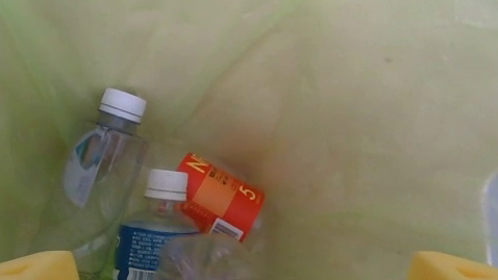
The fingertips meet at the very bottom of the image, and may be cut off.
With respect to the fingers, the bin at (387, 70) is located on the right.
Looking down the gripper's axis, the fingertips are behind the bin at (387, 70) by 0.130 m.
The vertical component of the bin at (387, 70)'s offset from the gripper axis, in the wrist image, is 0.006 m up.
